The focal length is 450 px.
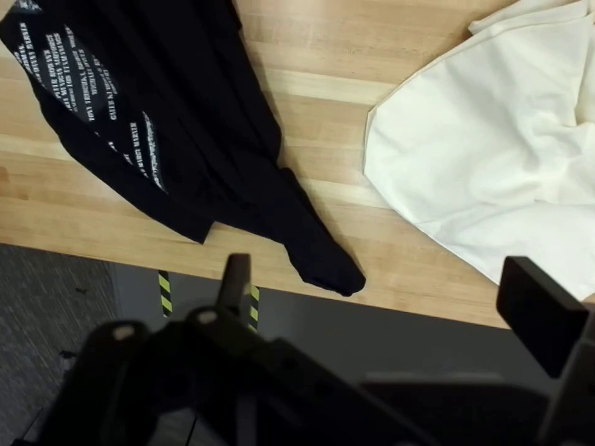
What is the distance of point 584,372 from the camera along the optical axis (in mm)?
88

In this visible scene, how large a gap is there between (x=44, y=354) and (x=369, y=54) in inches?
109.82

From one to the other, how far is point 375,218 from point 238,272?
46.4cm

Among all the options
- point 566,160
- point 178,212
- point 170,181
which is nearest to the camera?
point 566,160

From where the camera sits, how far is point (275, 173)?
51.8 centimetres

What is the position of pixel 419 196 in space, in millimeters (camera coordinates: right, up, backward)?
(144, 31, -538)

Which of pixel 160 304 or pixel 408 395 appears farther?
pixel 160 304

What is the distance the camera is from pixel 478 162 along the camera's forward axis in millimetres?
502

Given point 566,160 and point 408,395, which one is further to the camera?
point 566,160

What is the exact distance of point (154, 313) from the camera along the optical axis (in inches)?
85.93

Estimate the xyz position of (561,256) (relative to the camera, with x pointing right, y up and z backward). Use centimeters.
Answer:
(32.6, -4.2, -56.4)

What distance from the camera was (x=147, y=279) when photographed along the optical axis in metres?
2.053

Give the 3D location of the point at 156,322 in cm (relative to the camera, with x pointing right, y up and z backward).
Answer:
(-68.9, -48.6, -221.5)

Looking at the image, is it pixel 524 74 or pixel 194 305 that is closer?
pixel 524 74

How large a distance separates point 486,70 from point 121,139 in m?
0.399

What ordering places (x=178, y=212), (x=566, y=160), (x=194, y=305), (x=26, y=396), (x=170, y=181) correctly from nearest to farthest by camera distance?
(x=566, y=160), (x=170, y=181), (x=178, y=212), (x=194, y=305), (x=26, y=396)

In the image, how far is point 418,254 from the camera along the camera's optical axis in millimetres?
612

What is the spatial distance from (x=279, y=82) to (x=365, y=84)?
0.094 meters

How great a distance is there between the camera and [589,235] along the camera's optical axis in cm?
54.6

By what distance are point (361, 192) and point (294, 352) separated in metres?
0.483

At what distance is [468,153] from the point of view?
19.81 inches

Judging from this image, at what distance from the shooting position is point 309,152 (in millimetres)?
541
